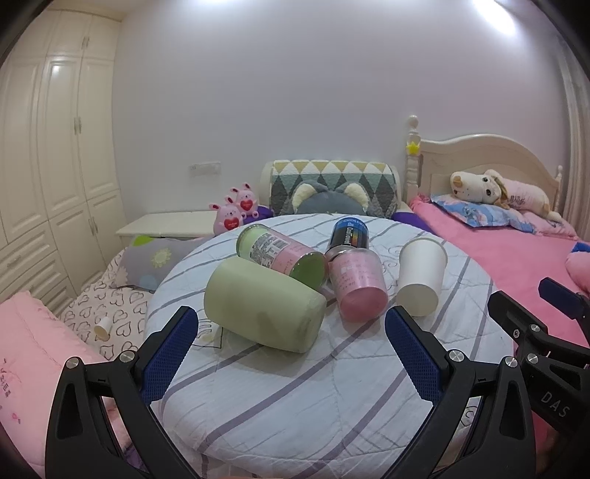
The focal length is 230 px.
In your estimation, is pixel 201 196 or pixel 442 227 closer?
pixel 442 227

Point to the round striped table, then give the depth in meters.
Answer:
(295, 387), 0.167 meters

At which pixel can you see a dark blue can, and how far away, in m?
[349,232], 0.323 m

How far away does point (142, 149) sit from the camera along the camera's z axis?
1383 mm

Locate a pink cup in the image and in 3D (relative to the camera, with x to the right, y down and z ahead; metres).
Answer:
[358, 286], at (0.069, 0.045, 0.223)

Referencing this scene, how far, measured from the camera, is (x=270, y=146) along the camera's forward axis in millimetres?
1272

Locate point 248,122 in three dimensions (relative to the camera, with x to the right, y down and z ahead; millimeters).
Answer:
(-254, -725, 1219)

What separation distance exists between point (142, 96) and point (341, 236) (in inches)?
72.26

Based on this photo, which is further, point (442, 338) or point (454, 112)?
point (454, 112)

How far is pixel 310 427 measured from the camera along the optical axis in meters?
0.13

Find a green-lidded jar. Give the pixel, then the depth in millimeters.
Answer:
(280, 254), 273 millimeters

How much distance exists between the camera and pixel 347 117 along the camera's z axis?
1.12 meters

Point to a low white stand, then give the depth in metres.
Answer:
[165,225], 1.324 metres

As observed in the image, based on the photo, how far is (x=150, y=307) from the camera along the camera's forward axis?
267 mm

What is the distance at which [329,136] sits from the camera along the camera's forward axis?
119.4cm

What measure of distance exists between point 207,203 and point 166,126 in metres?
0.66

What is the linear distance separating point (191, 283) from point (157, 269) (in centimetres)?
83.6

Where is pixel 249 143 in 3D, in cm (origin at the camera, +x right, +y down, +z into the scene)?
(-25.3, -60.4, 128.3)

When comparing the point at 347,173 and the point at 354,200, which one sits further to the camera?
the point at 347,173

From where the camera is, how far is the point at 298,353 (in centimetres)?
20.3

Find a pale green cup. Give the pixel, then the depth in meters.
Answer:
[263,310], 0.189 meters

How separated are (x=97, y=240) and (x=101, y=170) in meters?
0.58

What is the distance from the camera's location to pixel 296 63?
1008mm
